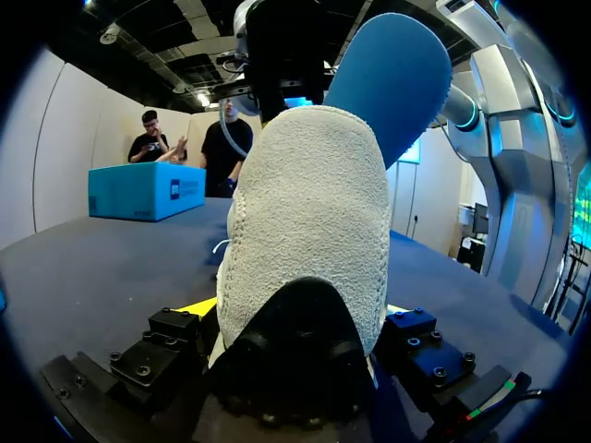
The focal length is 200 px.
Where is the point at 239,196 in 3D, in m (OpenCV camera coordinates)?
(-0.024, -0.013, 0.084)

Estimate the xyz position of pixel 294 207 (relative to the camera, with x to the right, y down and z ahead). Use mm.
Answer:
(0, -8, 78)

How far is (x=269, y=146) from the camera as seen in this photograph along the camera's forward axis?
0.274 ft

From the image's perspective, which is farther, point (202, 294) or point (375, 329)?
point (202, 294)

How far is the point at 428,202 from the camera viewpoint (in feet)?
6.983

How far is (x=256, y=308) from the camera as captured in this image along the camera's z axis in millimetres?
70

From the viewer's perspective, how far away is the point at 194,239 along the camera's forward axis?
30.2 cm

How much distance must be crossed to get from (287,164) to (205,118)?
2.996 metres

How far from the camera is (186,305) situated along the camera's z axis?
135 mm

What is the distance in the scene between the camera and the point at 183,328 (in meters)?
0.066

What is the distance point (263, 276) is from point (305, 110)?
80mm

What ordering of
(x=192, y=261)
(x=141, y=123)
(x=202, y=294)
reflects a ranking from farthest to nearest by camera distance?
(x=141, y=123) > (x=192, y=261) > (x=202, y=294)

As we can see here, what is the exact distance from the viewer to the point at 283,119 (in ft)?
0.280

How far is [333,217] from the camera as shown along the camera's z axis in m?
0.077

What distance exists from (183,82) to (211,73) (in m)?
0.846

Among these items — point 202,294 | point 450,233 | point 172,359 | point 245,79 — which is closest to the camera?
point 172,359

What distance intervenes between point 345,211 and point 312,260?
0.080 feet

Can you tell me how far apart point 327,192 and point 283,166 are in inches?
0.86

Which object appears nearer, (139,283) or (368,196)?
(368,196)

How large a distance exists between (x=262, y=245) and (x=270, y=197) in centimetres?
2.0

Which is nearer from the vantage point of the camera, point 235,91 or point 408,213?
point 235,91

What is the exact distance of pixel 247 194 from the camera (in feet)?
0.270

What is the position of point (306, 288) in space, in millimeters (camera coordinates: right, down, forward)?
(4, 22, 66)
